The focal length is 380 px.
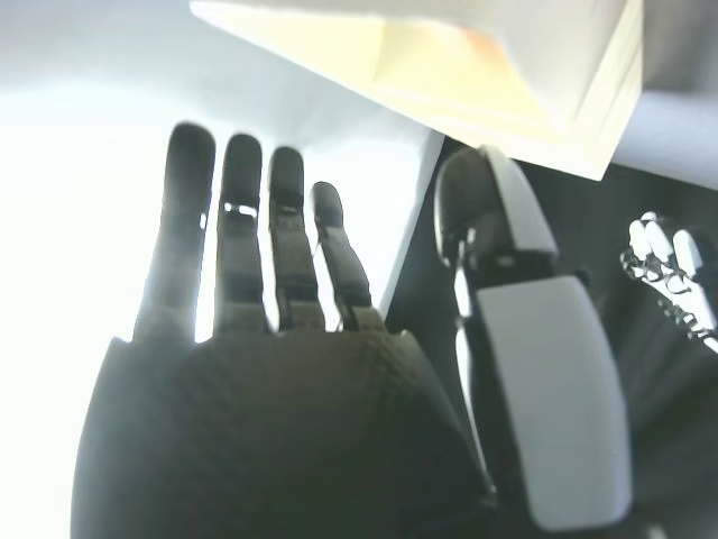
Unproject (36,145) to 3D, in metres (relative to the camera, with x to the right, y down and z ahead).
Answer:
(-0.336, -0.152, 0.362)

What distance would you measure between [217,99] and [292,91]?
0.106 meters

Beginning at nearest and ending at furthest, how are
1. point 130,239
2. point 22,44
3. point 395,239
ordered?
1. point 22,44
2. point 130,239
3. point 395,239

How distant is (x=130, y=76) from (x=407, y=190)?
0.501 metres

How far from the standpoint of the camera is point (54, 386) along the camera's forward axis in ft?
1.529

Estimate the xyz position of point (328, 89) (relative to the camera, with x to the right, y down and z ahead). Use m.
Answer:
(-0.062, -0.301, 0.540)

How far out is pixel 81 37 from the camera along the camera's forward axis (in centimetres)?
34.5

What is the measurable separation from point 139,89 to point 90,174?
0.356ft

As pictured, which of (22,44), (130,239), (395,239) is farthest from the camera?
(395,239)

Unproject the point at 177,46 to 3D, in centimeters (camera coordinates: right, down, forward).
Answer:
(-21.2, -27.5, 40.1)

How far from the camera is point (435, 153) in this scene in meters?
0.764

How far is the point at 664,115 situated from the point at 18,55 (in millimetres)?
581

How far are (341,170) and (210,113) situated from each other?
0.225 meters

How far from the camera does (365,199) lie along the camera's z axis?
2.276 feet

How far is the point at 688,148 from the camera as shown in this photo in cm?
38.9

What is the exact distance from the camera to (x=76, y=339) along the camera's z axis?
46.1cm

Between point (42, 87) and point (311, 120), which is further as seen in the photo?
point (311, 120)

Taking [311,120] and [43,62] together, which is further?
[311,120]

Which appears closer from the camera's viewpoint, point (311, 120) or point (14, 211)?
point (14, 211)

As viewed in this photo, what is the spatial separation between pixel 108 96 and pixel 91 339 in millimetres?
293

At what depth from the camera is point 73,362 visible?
0.468 meters

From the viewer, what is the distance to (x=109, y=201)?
0.427 m

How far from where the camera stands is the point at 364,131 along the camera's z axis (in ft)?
2.027
